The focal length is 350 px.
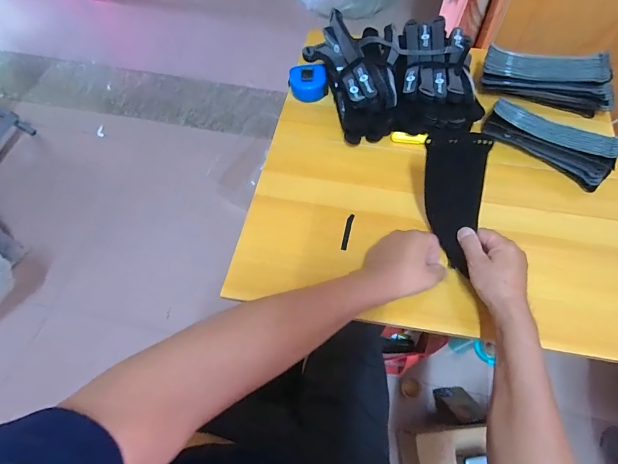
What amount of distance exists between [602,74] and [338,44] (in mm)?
439

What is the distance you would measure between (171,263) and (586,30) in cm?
120.9

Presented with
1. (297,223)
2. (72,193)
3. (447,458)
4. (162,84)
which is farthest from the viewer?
(162,84)

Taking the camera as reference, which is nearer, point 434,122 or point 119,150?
point 434,122

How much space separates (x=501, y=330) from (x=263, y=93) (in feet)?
4.07

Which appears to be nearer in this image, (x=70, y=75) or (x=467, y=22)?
(x=467, y=22)

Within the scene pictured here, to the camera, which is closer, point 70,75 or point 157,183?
point 157,183

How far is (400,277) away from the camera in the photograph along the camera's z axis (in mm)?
397

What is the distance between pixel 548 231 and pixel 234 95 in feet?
3.95

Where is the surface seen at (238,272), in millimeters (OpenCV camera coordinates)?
(-94, 55, 494)

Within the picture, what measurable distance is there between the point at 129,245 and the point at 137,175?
245mm

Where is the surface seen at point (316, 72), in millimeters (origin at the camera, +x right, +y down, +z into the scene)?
(17, -289, 632)

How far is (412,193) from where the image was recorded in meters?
0.55

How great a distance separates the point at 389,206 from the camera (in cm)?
53.9

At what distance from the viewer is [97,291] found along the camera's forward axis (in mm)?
1112

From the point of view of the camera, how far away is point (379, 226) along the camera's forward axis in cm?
52.2

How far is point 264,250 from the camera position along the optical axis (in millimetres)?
505

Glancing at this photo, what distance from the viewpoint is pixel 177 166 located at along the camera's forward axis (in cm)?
114.9

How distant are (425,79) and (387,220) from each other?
241 mm

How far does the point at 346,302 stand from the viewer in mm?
359

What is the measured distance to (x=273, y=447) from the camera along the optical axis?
0.49 meters

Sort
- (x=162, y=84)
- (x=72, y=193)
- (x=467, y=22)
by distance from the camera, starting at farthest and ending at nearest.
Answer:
1. (x=162, y=84)
2. (x=72, y=193)
3. (x=467, y=22)

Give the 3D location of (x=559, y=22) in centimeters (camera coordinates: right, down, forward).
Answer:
(53.4, -44.6, 68.0)
